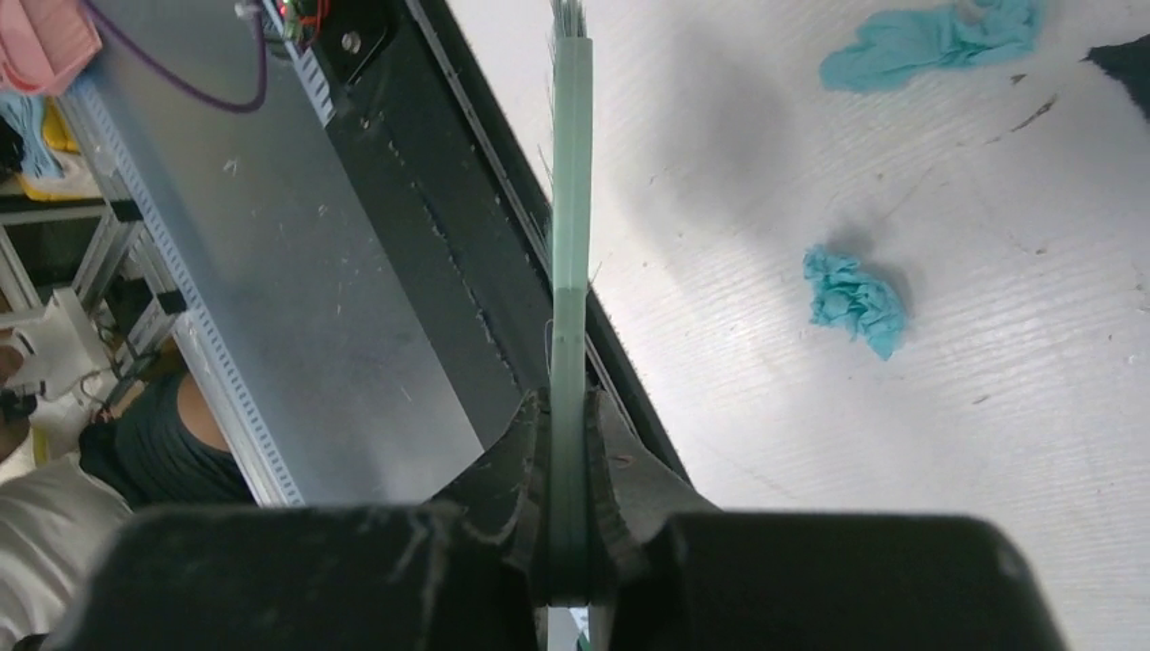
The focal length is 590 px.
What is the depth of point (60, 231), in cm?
227.4
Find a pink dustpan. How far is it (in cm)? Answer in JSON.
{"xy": [49, 40], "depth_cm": 64.4}
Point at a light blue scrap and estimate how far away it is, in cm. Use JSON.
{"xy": [856, 304], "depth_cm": 28.1}
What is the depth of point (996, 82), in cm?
24.0
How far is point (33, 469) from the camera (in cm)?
97.2
